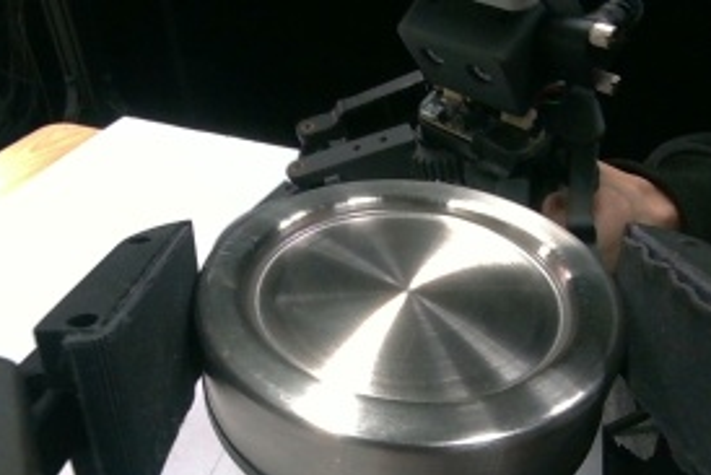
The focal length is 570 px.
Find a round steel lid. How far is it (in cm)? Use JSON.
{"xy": [406, 312], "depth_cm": 10.2}
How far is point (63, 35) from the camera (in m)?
1.45
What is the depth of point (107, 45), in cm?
145.2
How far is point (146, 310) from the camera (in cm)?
8.2
